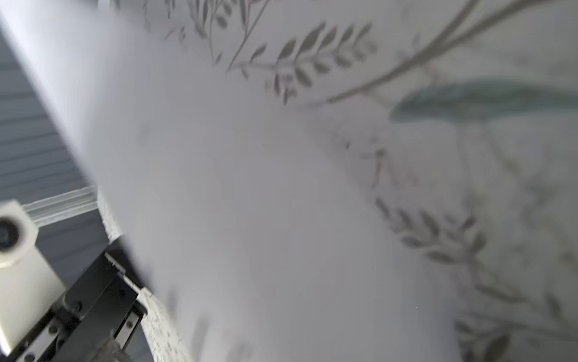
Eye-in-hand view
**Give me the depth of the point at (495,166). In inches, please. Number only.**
2.7

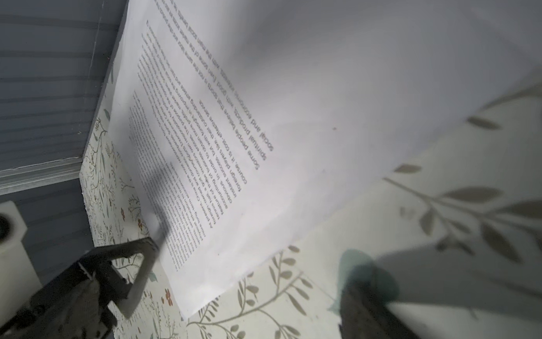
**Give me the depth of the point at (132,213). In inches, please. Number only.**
11.8

